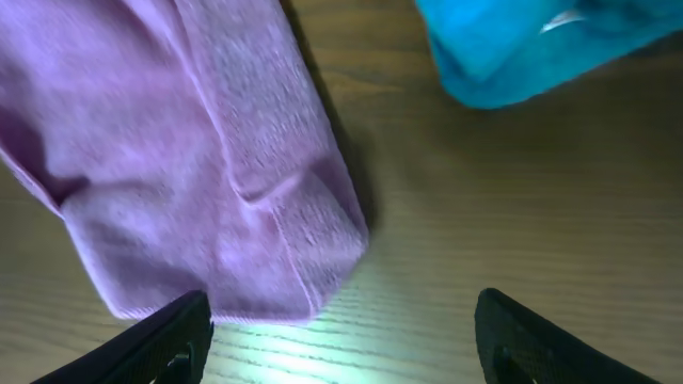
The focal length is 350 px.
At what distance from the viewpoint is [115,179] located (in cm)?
23.2

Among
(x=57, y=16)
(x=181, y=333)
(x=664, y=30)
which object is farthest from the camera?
(x=57, y=16)

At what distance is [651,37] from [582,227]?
0.309ft

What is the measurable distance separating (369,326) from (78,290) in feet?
0.676

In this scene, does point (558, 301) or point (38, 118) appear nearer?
point (558, 301)

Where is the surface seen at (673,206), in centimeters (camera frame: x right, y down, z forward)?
(16.4, 0.8, 16.8)

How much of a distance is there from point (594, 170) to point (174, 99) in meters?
0.247

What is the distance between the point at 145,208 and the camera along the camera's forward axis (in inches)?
8.77

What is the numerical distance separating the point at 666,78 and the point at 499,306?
0.578 ft

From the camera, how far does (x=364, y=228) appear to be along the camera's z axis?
191 mm

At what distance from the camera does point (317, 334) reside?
0.671ft

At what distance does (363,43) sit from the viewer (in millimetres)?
203

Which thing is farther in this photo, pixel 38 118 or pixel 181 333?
pixel 38 118

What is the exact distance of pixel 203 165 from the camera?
0.220m

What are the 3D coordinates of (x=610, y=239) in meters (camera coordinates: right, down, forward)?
(0.138, 0.025, 0.174)

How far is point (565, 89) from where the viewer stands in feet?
0.590

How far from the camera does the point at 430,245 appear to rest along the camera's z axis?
19.2 centimetres

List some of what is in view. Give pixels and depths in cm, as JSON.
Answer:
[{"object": "blue cloth", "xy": [512, 43], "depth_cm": 16.1}]
